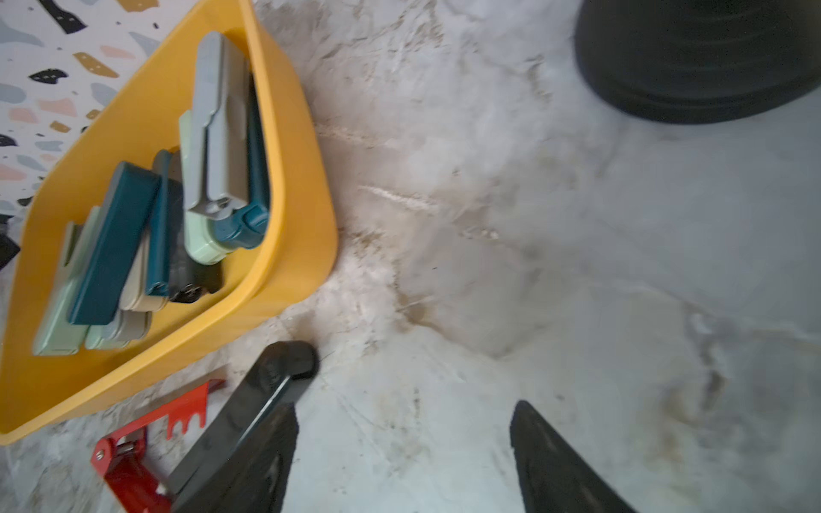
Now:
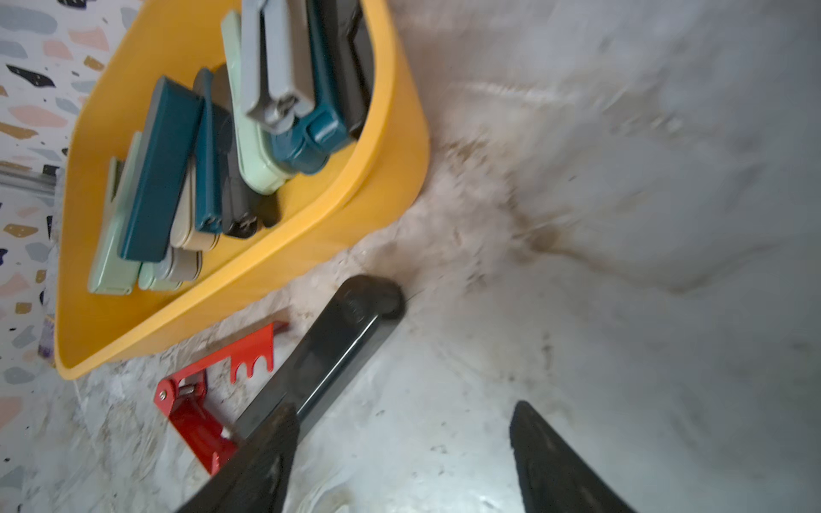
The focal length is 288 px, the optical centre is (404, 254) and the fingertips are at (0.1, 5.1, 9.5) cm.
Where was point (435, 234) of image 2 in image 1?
[343, 306]
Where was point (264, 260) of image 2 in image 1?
[202, 331]
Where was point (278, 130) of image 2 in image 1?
[218, 217]
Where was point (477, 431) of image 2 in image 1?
[368, 473]
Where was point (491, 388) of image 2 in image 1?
[378, 435]
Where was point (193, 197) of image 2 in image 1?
[144, 263]
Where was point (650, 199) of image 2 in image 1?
[480, 288]
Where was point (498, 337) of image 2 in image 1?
[384, 391]
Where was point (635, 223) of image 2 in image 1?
[471, 305]
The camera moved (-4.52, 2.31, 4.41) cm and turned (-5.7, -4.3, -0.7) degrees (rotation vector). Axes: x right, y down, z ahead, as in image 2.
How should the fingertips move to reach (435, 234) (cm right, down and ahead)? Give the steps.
Same point in image 1: (343, 306)
Lens distortion: small
With the camera's turn undone = (343, 306) rotated by (5.7, 4.3, 0.7) degrees = (365, 276)
Disparity in x = 365 - 435 = -70 px
Pixels from centre = 365 - 404 = -39 px
Depth = (focal length * move right - pixels from centre * move ahead) / disparity = (288 * (-4.52) - (-39) * 4.41) / (-70) = (-1301.76 - (-171.99)) / (-70) = -1129.77 / (-70) = 16.1 cm
Right of the camera = (x - centre x) * depth / focal length = (435 - 404) * 16.1 / 288 = 1.7 cm
Down from the camera = (y - centre y) * depth / focal length = (234 - 254) * 16.1 / 288 = -1.1 cm
From the fingertips = (right, down, depth) - fingertips = (1.7, -1.1, 16.1) - (0.1, 5.1, 9.5) = (1.6, -6.2, 6.6) cm
Would closing now pinch that exact spot? no
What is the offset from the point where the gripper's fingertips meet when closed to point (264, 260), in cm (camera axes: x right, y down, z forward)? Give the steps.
Same point in image 1: (202, 331)
Lens distortion: small, but non-square pixels can throw off triangulation
Depth by eye ~ 12.2 cm
Right of the camera = (x - centre x) * depth / focal length = (264 - 404) * 12.2 / 288 = -5.9 cm
Down from the camera = (y - centre y) * depth / focal length = (260 - 254) * 12.2 / 288 = 0.3 cm
From the fingertips = (right, down, depth) - fingertips = (-5.9, 0.3, 12.2) - (0.1, 5.1, 9.5) = (-6.0, -4.8, 2.7) cm
Would closing now pinch that exact spot? no
